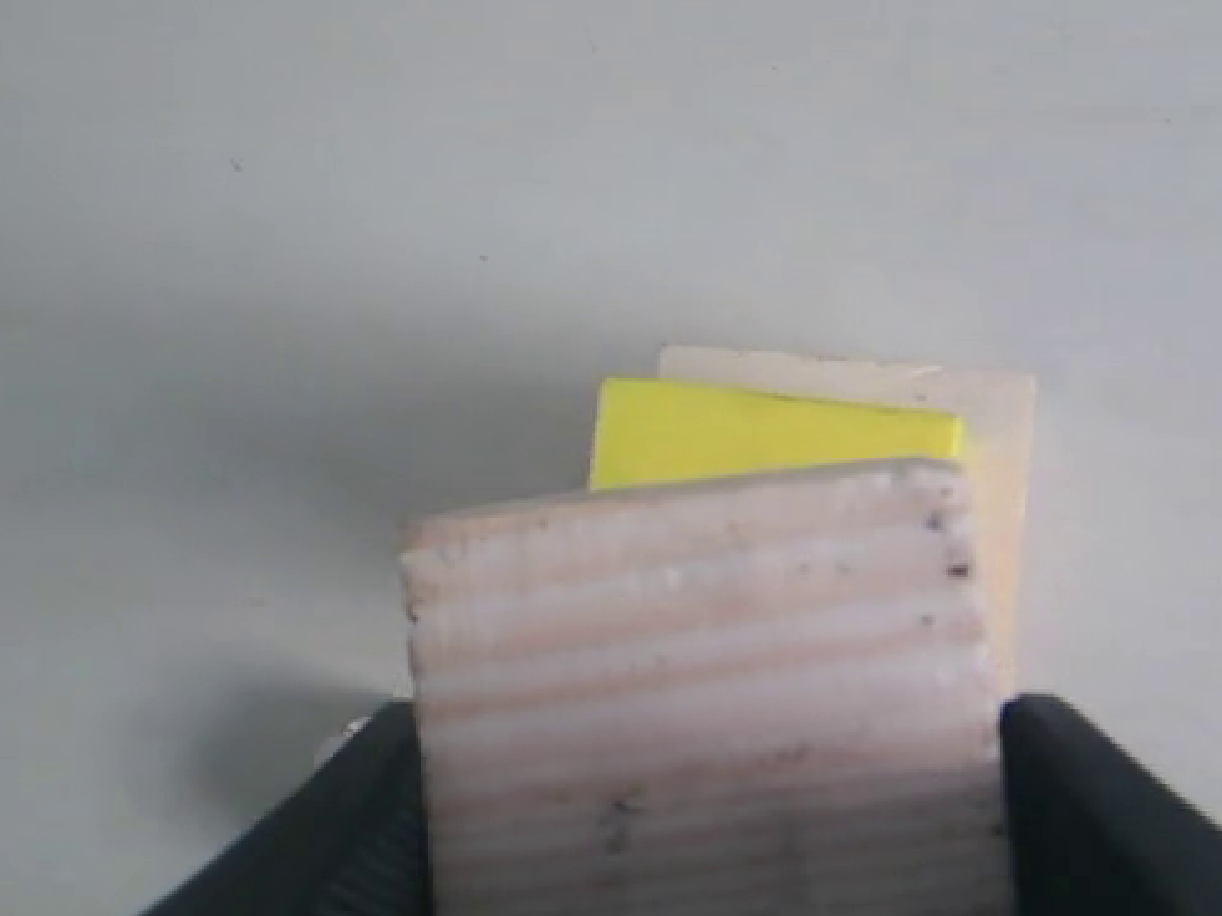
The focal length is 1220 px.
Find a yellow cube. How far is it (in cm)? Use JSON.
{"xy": [658, 429], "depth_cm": 20.7}
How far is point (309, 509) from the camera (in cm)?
38.6
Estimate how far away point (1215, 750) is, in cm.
31.0
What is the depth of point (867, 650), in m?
0.099
